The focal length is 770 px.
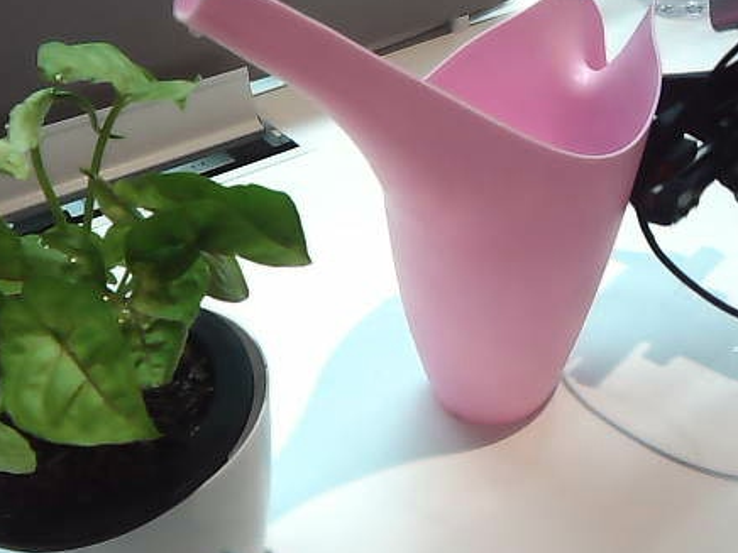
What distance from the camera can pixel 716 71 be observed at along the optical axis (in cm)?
40.3

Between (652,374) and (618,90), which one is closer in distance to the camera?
(618,90)

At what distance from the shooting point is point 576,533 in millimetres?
403

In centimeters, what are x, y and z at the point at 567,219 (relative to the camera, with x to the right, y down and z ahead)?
(8.7, -2.5, 34.3)

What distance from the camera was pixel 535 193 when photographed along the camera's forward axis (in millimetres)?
324

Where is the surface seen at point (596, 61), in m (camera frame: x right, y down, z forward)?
(0.128, -0.122, 0.446)

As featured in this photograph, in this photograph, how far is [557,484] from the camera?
0.428m

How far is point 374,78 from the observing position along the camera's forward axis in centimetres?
26.9

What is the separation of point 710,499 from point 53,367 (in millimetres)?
348

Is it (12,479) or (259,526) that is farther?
(259,526)

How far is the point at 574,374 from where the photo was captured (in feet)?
1.619

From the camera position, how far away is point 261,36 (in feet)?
0.801

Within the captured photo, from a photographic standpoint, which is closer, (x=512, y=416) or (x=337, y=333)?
(x=512, y=416)

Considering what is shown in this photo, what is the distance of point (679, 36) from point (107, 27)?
649 millimetres

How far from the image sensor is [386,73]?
0.881 feet

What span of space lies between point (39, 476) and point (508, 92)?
317mm

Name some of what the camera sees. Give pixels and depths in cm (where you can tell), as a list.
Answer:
- black cable [737,313]
- can [512,240]: 34.4 cm

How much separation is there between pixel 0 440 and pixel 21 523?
105 mm
